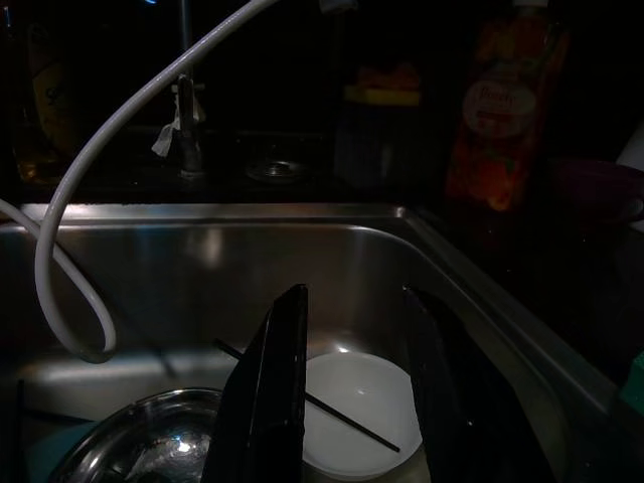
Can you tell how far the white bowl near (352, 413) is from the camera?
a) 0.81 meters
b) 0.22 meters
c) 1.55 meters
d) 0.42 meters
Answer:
d
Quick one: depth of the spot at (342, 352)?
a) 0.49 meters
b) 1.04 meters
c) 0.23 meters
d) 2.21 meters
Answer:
a
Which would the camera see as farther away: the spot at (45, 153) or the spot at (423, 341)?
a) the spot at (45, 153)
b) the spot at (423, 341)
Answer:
a
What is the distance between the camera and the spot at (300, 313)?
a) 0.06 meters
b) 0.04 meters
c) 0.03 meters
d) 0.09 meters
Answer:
d
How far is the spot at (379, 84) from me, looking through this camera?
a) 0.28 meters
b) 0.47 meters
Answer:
b
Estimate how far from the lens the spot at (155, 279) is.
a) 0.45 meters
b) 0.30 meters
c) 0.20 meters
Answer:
a
